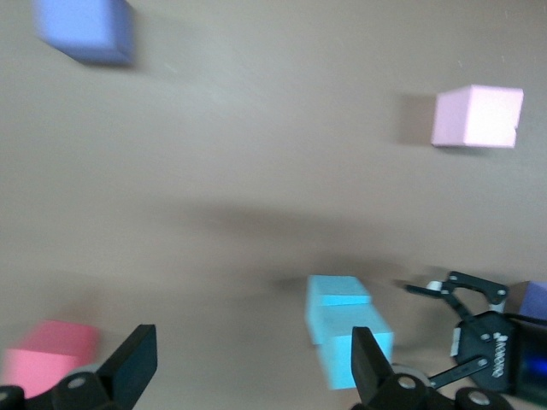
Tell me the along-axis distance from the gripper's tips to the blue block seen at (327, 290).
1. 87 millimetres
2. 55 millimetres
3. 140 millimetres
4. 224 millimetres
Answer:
4
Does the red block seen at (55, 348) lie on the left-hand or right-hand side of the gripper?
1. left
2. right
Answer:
1
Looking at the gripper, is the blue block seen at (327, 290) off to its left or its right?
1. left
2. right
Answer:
2
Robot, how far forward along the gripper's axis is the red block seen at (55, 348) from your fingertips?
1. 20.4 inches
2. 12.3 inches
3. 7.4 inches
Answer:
3
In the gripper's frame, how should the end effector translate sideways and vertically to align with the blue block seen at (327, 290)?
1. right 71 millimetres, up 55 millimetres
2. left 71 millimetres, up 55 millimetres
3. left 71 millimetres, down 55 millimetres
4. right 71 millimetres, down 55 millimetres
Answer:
4
